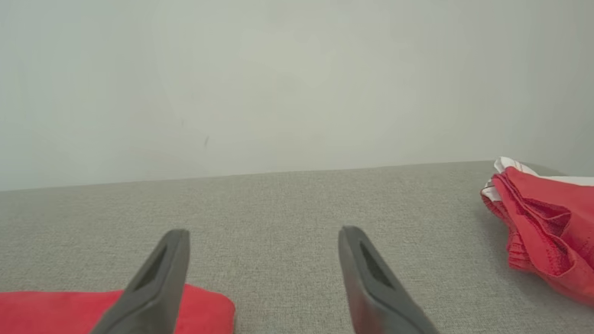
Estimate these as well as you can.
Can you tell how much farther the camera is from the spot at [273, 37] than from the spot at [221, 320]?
The spot at [273, 37] sits 37.0 centimeters further back.
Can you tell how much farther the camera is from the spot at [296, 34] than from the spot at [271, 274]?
The spot at [296, 34] sits 30.5 centimeters further back.
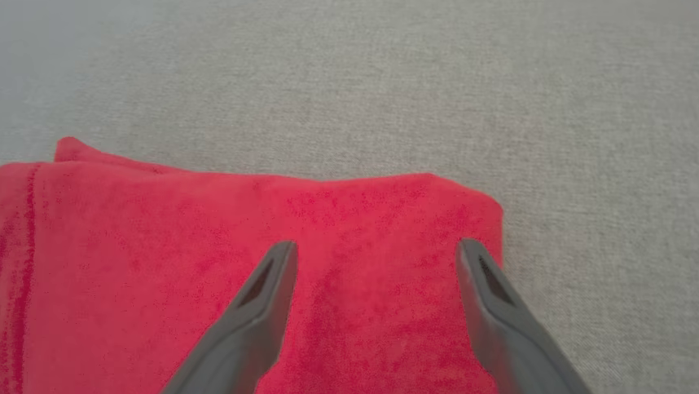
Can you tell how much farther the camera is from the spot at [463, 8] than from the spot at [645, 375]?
The spot at [463, 8] sits 13.8 centimeters further back.
